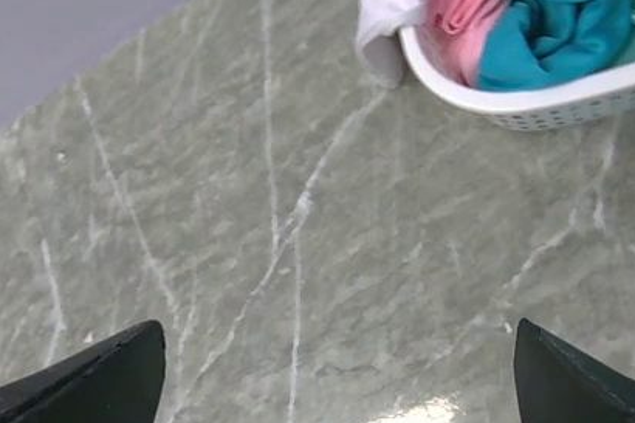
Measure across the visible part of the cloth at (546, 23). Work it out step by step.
True size ≈ 7.4 cm
Opposite edges: (489, 33), (631, 9)
Size in the image = sqrt((631 - 489)^2 + (33 - 9)^2) = 144 px
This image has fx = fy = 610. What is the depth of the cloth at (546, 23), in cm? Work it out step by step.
Distance = focal length * true size / size in the image = 610 * 7.4 / 144 = 31.3 cm
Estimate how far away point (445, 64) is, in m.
0.37
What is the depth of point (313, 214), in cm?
46.8
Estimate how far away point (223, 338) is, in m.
0.47
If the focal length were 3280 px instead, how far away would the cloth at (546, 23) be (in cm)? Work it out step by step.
Distance = focal length * true size / size in the image = 3280 * 7.4 / 144 = 168.6 cm
